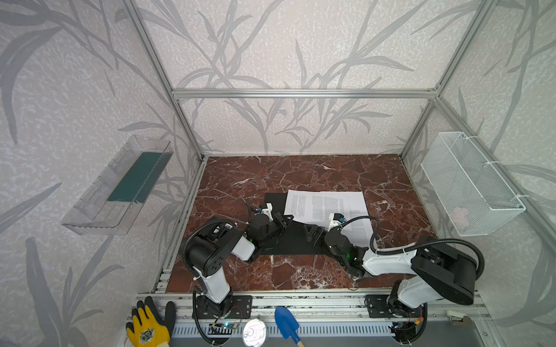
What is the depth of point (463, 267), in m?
0.46
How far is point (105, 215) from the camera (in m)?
0.62
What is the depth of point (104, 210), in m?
0.64
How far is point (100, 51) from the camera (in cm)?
63.4
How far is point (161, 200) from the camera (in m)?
0.93
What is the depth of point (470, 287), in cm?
43.8
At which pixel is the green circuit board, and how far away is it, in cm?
(226, 328), 72.6 cm
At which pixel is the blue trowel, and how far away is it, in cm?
(287, 323), 71.9 cm
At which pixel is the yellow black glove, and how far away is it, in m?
(145, 329), 0.691 m
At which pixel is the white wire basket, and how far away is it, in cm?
(468, 198), 80.6 cm
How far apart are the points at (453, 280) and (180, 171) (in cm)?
113.6
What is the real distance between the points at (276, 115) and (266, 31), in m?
0.37
